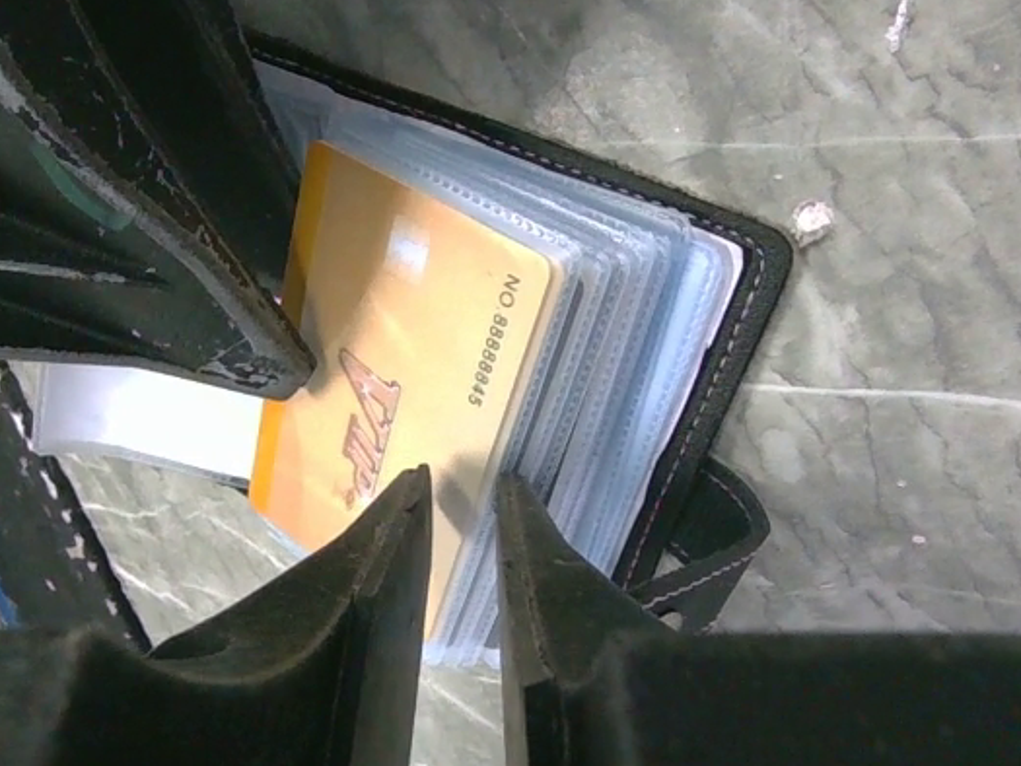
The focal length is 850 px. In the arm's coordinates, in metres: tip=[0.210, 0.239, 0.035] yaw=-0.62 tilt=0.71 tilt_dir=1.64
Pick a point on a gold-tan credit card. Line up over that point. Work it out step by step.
Gold-tan credit card: at (417, 296)
Where the gripper would land: (461, 489)
Offset right in the picture ≈ -0.009 m
Offset up in the picture ≈ 0.033 m
Picture right, in the arm's axes = (cos(yaw), sin(yaw)) = (cos(-0.62), sin(-0.62)) = (0.814, -0.581)
Picture up, in the arm's axes = (-sin(yaw), cos(yaw)) = (0.581, 0.814)
Move = offset right × picture right + offset up × picture up = -0.009 × (0.814, -0.581) + 0.033 × (0.581, 0.814) = (0.012, 0.032) m
Target = tip + move = (0.210, 0.239) + (0.012, 0.032) = (0.222, 0.271) m
Length of the move = √(0.012² + 0.032²) = 0.034 m
Already lined up (within 0.02 m)? 0.034 ≥ 0.02, so no
